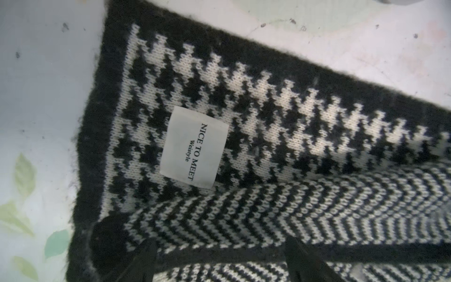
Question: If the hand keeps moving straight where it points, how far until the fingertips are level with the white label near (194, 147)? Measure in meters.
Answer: 0.040 m

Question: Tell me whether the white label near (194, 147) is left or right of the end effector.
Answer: left

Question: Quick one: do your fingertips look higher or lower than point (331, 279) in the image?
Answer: higher

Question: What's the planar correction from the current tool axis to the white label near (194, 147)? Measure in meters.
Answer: 0.020 m to the left; 0.037 m up

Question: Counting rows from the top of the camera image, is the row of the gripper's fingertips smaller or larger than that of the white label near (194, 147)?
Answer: larger

